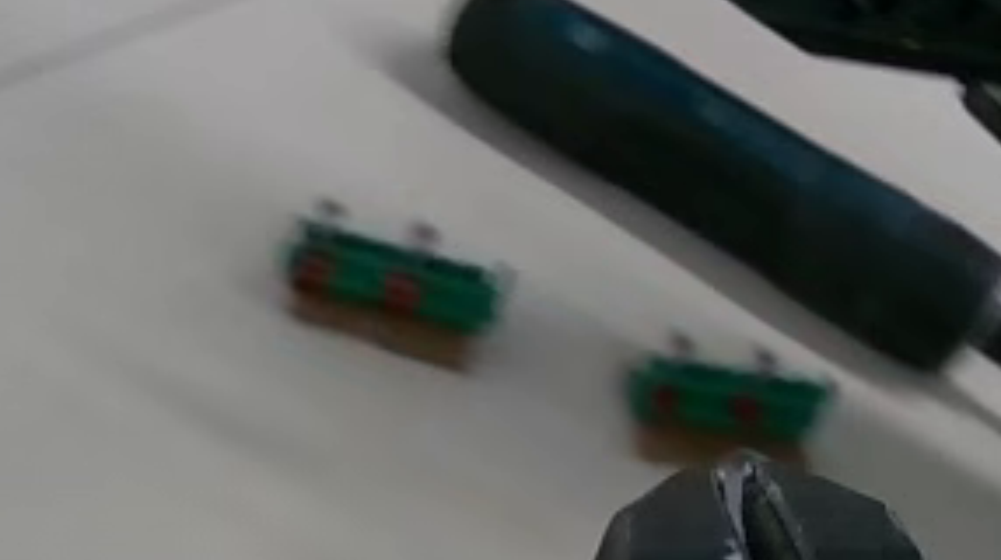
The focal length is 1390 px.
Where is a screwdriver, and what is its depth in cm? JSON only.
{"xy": [750, 229], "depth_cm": 37.0}
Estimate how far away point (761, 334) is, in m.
0.36
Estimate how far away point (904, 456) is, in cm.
34.7
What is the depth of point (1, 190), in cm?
28.9
